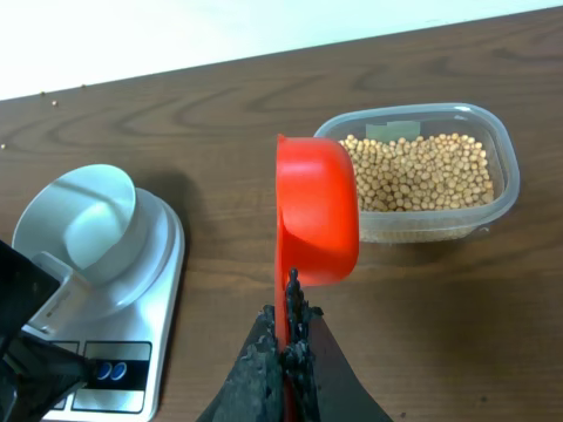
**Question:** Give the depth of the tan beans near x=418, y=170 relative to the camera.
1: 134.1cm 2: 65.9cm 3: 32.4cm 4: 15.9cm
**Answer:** 3

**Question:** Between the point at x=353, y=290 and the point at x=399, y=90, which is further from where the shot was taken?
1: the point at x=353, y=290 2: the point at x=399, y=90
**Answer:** 2

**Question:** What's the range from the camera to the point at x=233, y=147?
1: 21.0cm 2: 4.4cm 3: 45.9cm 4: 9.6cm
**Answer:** 3

